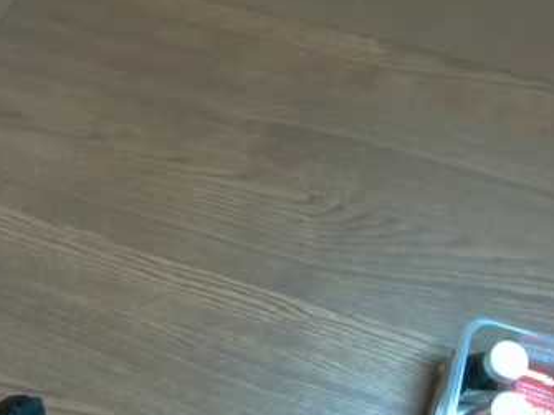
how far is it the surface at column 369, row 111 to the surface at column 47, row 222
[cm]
That's roughly 39.5 centimetres.
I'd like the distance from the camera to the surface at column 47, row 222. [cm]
I'd estimate 60.0 centimetres.
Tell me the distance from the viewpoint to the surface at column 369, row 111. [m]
I'd say 0.664 metres.
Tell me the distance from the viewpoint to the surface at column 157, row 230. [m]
About 0.592 metres.
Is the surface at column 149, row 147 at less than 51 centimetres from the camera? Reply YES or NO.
NO
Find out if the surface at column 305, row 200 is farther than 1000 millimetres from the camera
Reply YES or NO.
NO
